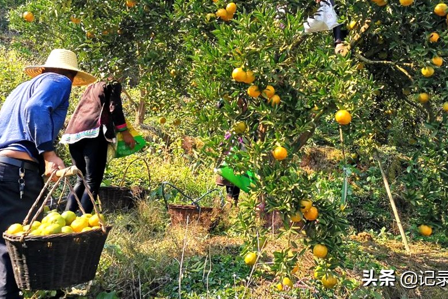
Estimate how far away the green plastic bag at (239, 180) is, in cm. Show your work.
Opposite edges: (220, 167), (254, 185)
Physical size ≈ 32.1 cm
Apparent size = √((254 − 220)² + (185 − 167)²) = 38 px
Focal length ≈ 420 px
Depth = focal length × physical size / apparent size = 420 × 32.1 / 38 = 354.8 cm
